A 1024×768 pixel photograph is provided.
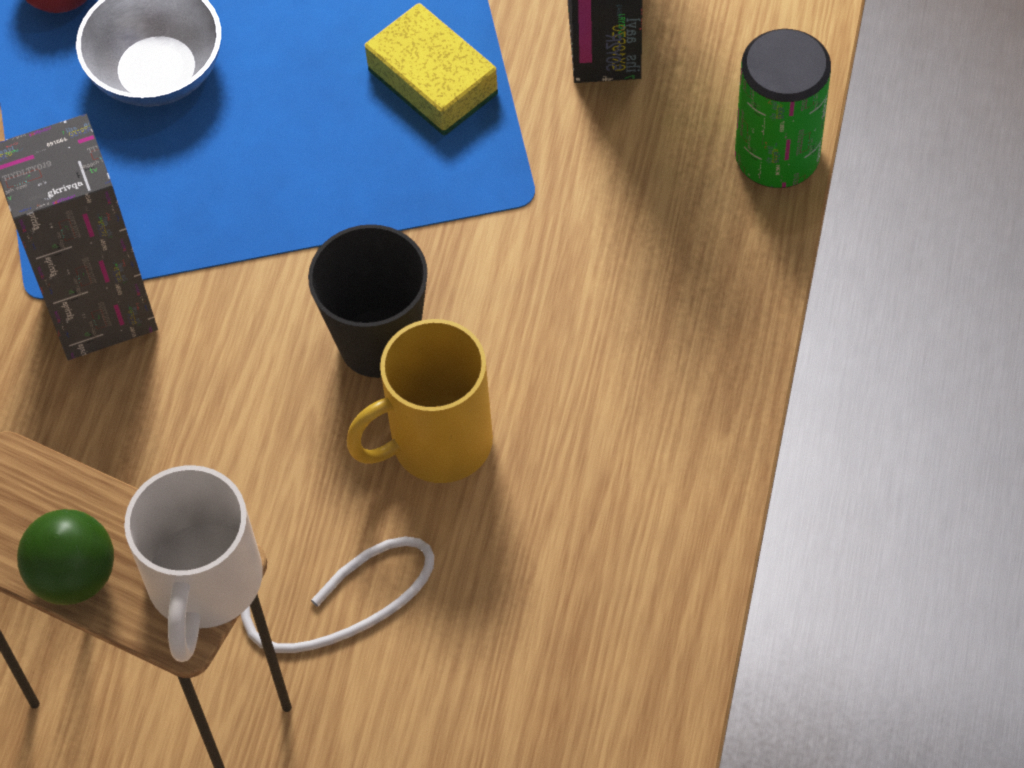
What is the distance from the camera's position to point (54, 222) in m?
1.722

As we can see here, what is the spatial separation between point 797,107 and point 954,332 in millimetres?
1028

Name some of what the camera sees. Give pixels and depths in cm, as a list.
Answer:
- sponge [431, 69]: 194.8 cm
- ball [65, 557]: 145.3 cm

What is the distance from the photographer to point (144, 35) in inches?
79.14

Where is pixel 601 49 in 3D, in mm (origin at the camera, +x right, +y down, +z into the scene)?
(70, -260, 1944)

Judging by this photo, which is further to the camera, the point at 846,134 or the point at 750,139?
the point at 846,134

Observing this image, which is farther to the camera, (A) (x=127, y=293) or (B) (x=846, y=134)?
(B) (x=846, y=134)

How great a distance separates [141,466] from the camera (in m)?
1.829

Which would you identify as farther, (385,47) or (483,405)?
(385,47)

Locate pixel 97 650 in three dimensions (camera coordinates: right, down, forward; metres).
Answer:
(-0.292, 0.188, 1.759)

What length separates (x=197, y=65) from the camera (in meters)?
1.993

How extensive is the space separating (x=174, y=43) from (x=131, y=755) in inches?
23.71

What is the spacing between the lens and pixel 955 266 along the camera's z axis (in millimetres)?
2849

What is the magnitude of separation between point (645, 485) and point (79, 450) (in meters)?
0.416

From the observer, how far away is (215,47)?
1.956 metres

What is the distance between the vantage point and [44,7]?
2003mm

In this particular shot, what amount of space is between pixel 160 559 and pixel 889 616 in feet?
4.257

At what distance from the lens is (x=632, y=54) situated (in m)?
1.952
